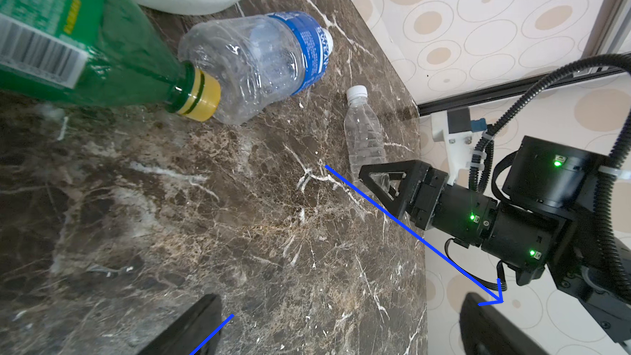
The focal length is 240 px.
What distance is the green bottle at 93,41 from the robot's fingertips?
14.1cm
